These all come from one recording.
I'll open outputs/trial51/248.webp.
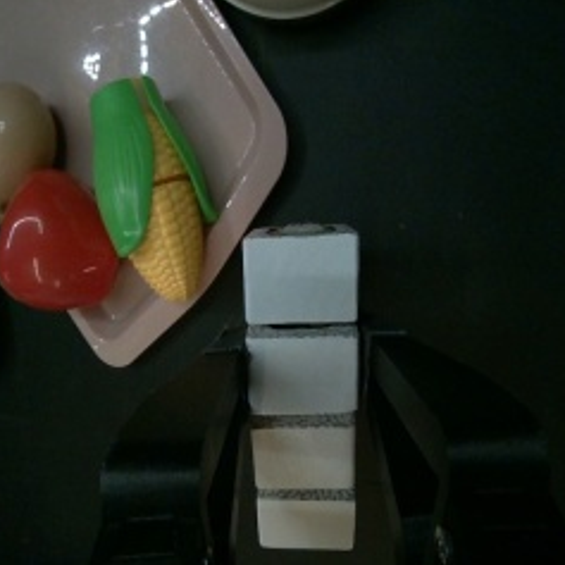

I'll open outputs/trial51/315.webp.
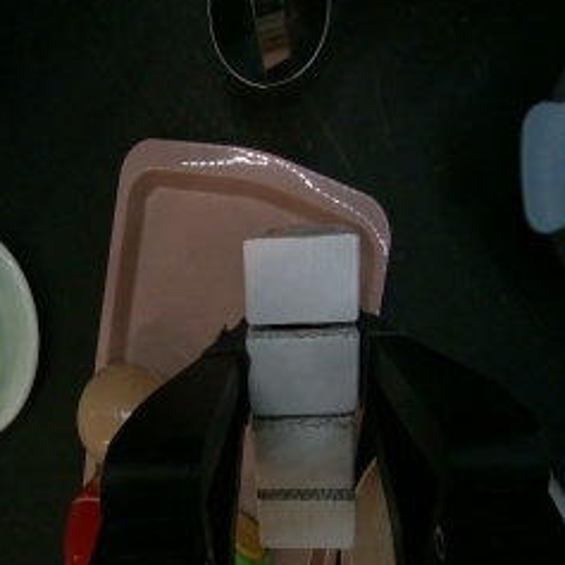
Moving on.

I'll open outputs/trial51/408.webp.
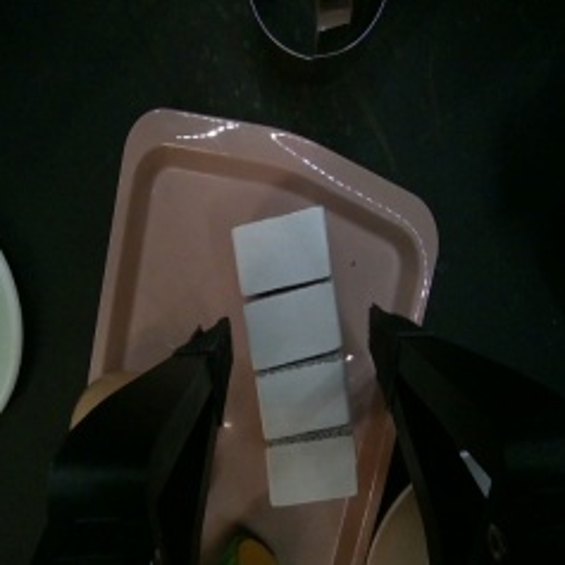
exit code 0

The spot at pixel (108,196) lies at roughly 18.1 centimeters from the camera.
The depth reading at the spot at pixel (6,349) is 17.6 centimeters.
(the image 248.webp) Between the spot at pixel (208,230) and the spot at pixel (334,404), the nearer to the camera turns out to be the spot at pixel (334,404).
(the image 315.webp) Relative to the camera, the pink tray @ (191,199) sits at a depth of 20.8 centimeters.
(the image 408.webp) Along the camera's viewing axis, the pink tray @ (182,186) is 17.8 centimeters out.
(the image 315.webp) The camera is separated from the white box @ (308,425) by 11.3 centimeters.
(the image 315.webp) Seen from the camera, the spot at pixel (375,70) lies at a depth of 20.3 centimeters.
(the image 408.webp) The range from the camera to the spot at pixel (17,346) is 17.6 centimeters.
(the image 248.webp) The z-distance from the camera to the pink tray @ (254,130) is 17.4 centimeters.
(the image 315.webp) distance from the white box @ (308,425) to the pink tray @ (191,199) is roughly 13.0 centimeters
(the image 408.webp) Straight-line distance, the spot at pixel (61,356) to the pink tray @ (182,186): 8.9 centimeters.
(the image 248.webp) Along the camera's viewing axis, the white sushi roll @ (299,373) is 11.2 centimeters out.
